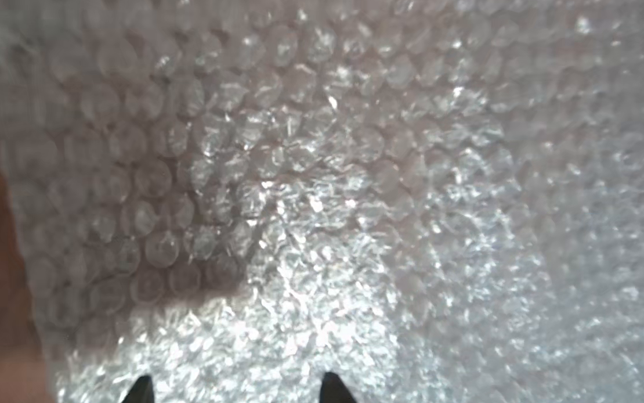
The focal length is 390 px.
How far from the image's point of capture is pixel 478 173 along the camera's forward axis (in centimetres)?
13.5

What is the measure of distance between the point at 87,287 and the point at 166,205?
0.03 meters

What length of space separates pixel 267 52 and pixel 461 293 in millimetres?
105

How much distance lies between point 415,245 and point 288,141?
0.06 metres

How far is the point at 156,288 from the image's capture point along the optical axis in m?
0.10

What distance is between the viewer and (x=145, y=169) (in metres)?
0.09

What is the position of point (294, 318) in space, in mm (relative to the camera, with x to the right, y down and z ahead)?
(-10, 34, 127)

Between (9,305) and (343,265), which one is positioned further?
(343,265)

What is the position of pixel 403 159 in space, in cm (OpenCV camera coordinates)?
(2.3, -1.2, 12.1)

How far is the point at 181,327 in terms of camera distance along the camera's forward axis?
11.1cm

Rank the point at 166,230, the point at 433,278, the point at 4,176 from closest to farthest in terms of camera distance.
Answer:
the point at 4,176 → the point at 166,230 → the point at 433,278

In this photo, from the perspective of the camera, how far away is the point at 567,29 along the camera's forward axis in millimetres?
130

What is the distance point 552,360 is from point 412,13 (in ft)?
0.48

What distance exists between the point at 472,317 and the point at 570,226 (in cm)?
4.7

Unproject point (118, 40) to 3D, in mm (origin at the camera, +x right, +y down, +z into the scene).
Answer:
(-46, -34, 78)

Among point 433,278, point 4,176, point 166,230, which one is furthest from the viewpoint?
point 433,278

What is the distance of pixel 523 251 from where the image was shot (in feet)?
0.51

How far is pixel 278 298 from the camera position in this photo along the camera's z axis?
122mm

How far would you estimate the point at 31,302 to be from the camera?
9.0 centimetres

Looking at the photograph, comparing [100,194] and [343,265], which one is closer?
[100,194]

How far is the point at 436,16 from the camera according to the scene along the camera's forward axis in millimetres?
108

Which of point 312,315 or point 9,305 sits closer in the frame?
point 9,305

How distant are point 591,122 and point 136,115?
0.15 m
